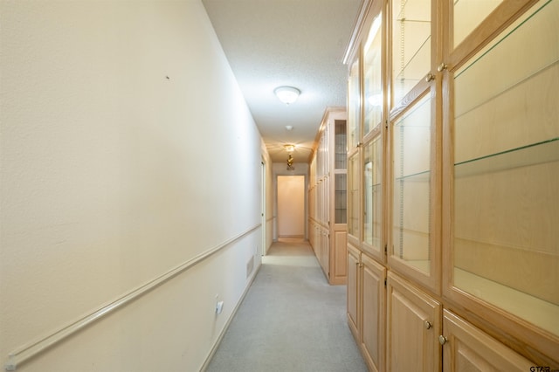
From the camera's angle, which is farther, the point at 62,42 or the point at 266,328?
the point at 266,328

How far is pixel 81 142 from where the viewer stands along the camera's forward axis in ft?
2.51

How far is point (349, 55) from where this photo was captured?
227cm

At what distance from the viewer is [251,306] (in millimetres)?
2998

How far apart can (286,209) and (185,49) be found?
834 centimetres

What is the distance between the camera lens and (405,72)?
139 cm

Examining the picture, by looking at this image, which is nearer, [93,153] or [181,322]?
[93,153]

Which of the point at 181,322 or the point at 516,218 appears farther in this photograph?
the point at 181,322

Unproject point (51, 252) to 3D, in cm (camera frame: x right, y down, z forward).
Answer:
(-61, 18, 67)

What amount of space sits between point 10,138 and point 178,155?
85 centimetres

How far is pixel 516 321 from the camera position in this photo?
64 cm

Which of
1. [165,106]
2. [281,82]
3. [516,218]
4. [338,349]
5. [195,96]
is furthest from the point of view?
[281,82]

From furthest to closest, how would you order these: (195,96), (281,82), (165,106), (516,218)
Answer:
(281,82) → (195,96) → (165,106) → (516,218)

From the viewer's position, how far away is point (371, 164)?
1.85 m

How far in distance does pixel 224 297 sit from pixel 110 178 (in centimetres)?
178

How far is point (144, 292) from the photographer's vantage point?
3.57ft

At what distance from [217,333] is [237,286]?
0.73 meters

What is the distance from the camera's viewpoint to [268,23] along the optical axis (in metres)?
1.96

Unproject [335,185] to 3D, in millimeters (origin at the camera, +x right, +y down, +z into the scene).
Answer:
(894, -7, 3971)

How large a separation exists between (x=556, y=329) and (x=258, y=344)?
2115 mm

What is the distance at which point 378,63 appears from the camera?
1.73 m

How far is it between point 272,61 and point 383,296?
226cm

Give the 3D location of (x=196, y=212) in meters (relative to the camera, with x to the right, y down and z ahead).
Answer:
(-0.56, 0.18, 1.67)
